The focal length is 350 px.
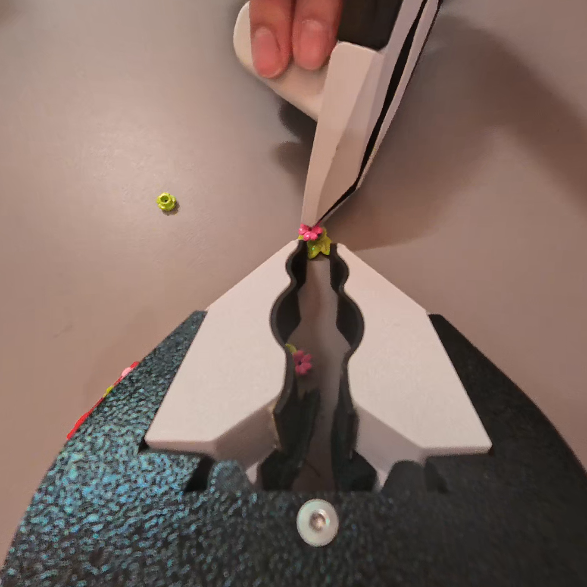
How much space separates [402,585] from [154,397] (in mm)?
54

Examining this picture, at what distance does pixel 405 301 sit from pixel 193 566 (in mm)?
76

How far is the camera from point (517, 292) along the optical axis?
0.515 ft

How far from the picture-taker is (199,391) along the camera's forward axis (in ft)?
0.248

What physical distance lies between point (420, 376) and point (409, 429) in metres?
0.014

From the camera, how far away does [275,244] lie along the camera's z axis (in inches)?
6.05

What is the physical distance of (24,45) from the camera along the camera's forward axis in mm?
161

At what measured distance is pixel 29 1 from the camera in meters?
0.165

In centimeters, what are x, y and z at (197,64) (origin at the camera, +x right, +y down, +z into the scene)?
(-4.5, -11.0, 16.6)

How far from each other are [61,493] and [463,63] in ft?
0.770

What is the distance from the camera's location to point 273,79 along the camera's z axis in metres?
0.121

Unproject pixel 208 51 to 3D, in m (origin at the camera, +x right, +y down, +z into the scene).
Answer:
(-0.040, -0.118, 0.168)

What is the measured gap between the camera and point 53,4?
0.166m

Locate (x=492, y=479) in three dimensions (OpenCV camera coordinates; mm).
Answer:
(34, 31, 58)

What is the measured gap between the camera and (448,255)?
6.23 inches

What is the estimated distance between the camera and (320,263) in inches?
6.04

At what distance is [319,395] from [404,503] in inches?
3.66
